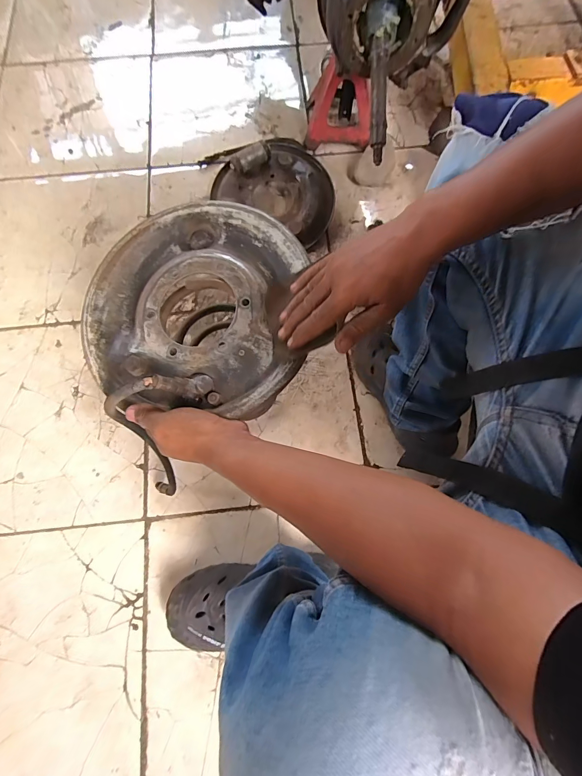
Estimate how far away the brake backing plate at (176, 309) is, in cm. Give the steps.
Edge pixels: (85, 356), (305, 356)
Physical size ≈ 25.3 cm
Size in the image = 305 - 85 = 220 px
Focal length ≈ 350 px
Depth = focal length × physical size / size in the image = 350 × 25.3 / 220 = 40.2 cm
